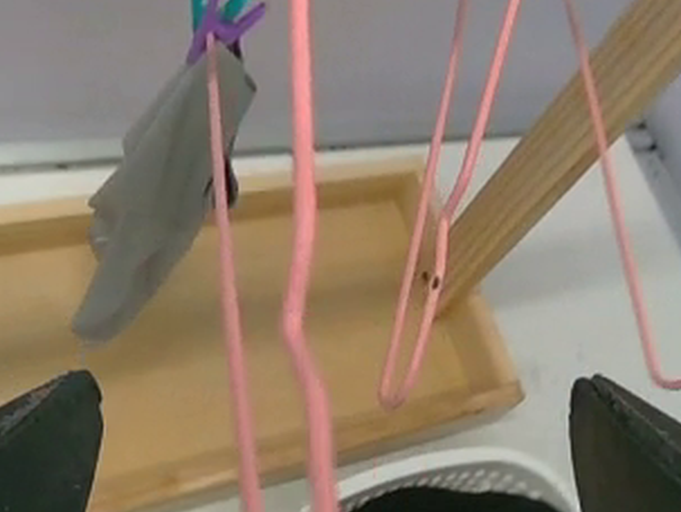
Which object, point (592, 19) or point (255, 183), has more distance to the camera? point (592, 19)
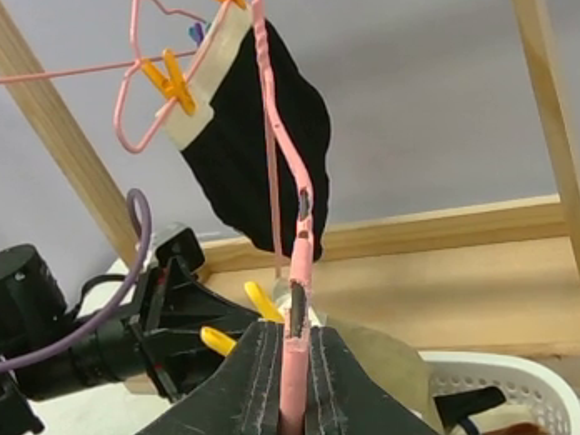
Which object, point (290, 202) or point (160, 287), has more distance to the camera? point (290, 202)
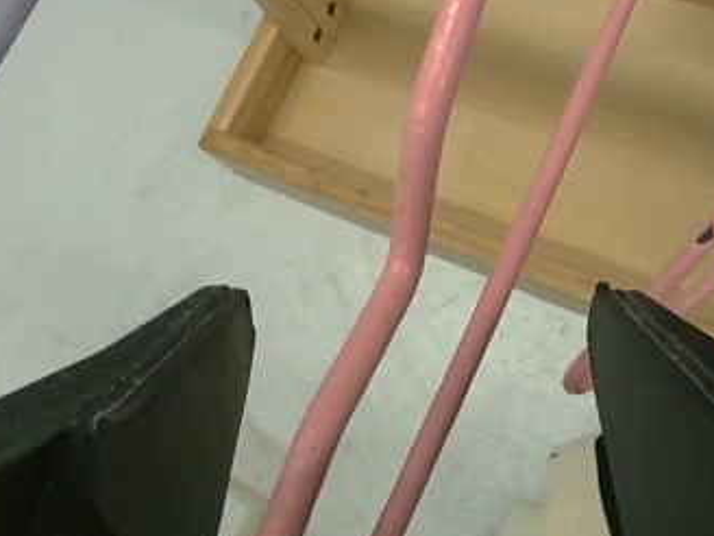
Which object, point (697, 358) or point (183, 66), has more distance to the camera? point (183, 66)
